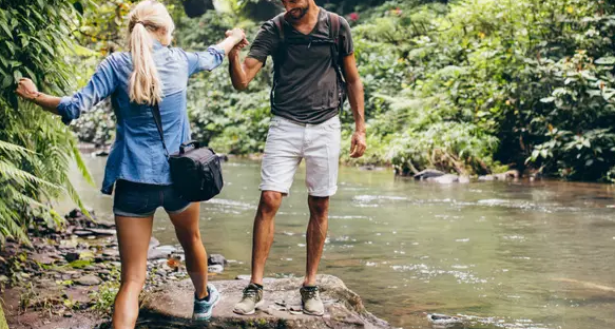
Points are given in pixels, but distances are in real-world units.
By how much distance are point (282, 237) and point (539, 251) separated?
2833 mm

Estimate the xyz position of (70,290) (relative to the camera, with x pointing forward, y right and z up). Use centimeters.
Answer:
(588, -170, -91)

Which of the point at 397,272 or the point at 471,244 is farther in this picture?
the point at 471,244

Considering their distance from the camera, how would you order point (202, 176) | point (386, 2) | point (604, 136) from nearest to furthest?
point (202, 176)
point (604, 136)
point (386, 2)

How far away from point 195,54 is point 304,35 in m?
0.75

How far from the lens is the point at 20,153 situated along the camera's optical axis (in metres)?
4.88

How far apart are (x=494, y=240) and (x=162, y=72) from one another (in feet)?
17.7

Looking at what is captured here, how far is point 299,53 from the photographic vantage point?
15.5 feet

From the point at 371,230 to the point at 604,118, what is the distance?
26.8 ft

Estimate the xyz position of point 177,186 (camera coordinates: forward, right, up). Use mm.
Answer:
(3948, -626, -106)

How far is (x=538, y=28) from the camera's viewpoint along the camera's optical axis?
1654 cm

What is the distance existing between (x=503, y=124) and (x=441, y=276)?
36.9 feet

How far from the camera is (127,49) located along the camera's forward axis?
3.96 m

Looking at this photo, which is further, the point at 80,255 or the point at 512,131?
the point at 512,131

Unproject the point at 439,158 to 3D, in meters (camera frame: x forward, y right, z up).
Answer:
(17.87, 2.97, 0.13)

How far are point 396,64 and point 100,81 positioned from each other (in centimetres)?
2025

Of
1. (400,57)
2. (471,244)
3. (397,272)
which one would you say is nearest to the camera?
(397,272)

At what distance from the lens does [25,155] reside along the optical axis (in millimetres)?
4986

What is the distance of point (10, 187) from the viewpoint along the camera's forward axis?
5182 mm

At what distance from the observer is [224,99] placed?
29.8 m

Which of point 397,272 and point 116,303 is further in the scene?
point 397,272

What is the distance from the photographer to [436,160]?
1789 centimetres

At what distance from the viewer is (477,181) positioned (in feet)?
53.3
